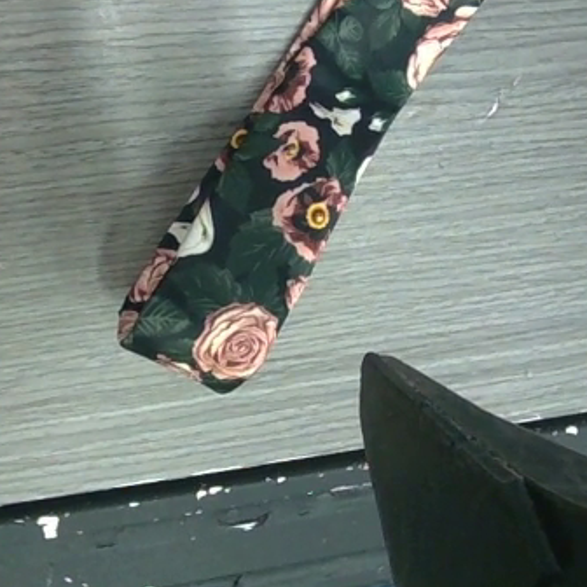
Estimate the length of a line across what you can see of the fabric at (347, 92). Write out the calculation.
True size: about 3.5 cm
Edges: (287, 53), (391, 121)
Apparent size = sqrt((391 - 287)^2 + (121 - 53)^2) = 124 px
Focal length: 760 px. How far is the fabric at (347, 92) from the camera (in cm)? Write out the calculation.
Depth = focal length * true size / apparent size = 760 * 3.5 / 124 = 21.5 cm
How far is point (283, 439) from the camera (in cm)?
26.2
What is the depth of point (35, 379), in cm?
23.6
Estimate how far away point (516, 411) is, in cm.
27.6
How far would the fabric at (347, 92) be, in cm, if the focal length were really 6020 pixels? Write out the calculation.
Depth = focal length * true size / apparent size = 6020 * 3.5 / 124 = 169.9 cm
